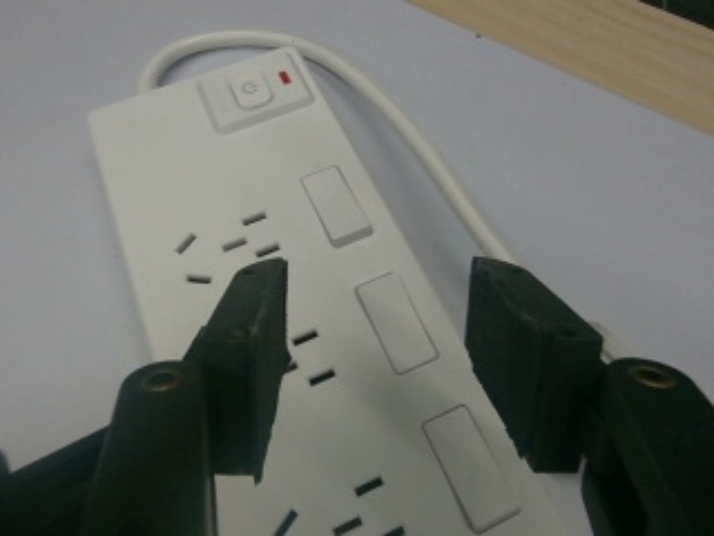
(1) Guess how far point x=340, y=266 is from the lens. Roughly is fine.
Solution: 15 cm
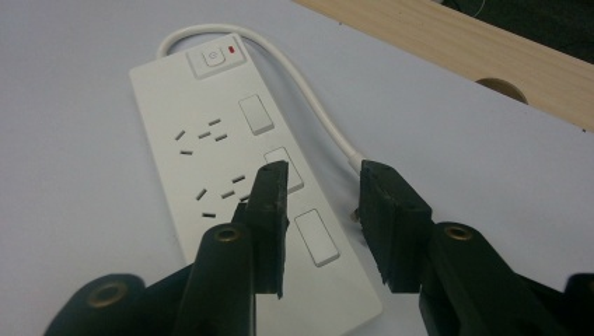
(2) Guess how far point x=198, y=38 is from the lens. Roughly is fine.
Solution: 26 cm
